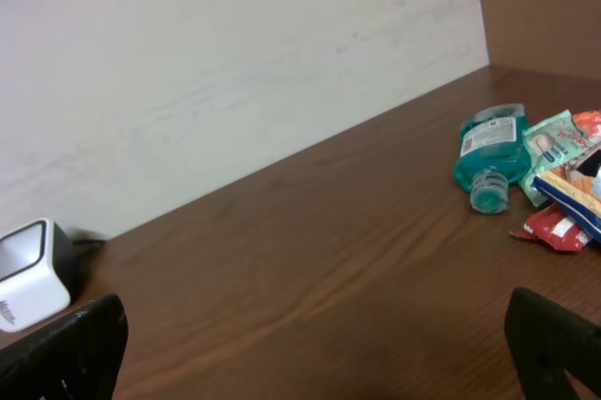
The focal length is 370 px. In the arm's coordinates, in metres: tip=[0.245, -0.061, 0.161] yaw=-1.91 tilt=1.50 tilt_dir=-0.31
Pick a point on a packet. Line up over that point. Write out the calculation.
Packet: pixel (555, 141)
Where the gripper would land: below the picture
Error right in the picture ≈ 0.204 m
Error up in the picture ≈ 0.276 m
Picture right, in the arm's axes = (cos(yaw), sin(yaw)) = (cos(-1.91), sin(-1.91)) = (-0.333, -0.943)
Picture up, in the arm's axes = (-sin(yaw), cos(yaw)) = (0.943, -0.333)
Move = error right · picture right + error up · picture up = 0.204 · (-0.333, -0.943) + 0.276 · (0.943, -0.333) = (0.192, -0.284) m
Target = tip + move = (0.245, -0.061) + (0.192, -0.284) = (0.437, -0.345) m
Length of the move = √(0.192² + (-0.284)²) = 0.343 m
Already lined up (within 0.02 m)? 0.343 ≥ 0.02, so no
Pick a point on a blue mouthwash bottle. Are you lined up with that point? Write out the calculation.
Blue mouthwash bottle: pixel (493, 163)
Where the gripper would land: below the picture
Error right in the picture ≈ 0.144 m
Error up in the picture ≈ 0.275 m
Picture right, in the arm's axes = (cos(yaw), sin(yaw)) = (cos(-1.91), sin(-1.91)) = (-0.333, -0.943)
Picture up, in the arm's axes = (-sin(yaw), cos(yaw)) = (0.943, -0.333)
Move = error right · picture right + error up · picture up = 0.144 · (-0.333, -0.943) + 0.275 · (0.943, -0.333) = (0.211, -0.227) m
Target = tip + move = (0.245, -0.061) + (0.211, -0.227) = (0.456, -0.288) m
Length of the move = √(0.211² + (-0.227)²) = 0.310 m
Lined up (within 0.02 m)? 0.310 ≥ 0.02, so no
